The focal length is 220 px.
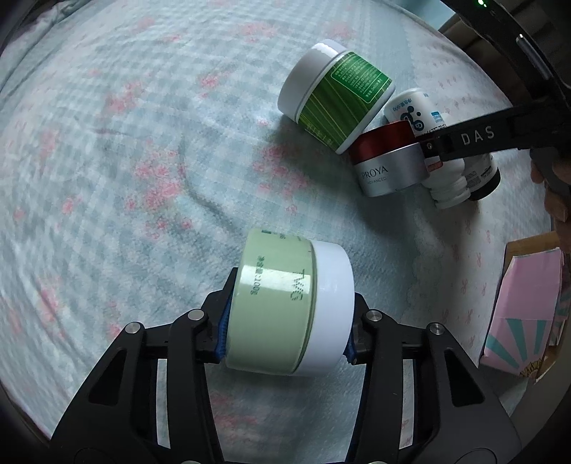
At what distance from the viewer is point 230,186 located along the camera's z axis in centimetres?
13.6

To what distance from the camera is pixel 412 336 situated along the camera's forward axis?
0.07 meters

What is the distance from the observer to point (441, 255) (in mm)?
156

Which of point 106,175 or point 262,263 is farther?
point 106,175

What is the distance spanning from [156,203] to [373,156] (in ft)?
0.46

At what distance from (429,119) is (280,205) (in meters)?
0.14

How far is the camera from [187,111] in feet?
0.46

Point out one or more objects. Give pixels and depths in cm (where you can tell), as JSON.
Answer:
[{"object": "pink box", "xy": [527, 306]}, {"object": "white lid", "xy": [333, 308], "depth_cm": 7.3}, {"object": "green jar", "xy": [339, 96], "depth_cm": 11.0}, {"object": "checked bedsheet", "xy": [125, 160], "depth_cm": 12.5}]

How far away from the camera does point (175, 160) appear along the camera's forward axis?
132 mm

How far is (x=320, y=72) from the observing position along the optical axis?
4.10 inches

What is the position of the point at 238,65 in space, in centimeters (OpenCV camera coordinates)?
(-4.1, -13.6, 15.7)

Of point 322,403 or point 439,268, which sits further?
point 439,268

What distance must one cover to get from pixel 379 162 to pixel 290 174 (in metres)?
0.06

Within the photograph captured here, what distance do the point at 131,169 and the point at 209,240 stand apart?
0.08 metres

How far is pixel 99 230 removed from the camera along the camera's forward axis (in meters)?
0.11

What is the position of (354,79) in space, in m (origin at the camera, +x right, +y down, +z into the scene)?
(0.040, -0.080, 0.103)

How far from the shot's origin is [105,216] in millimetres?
115
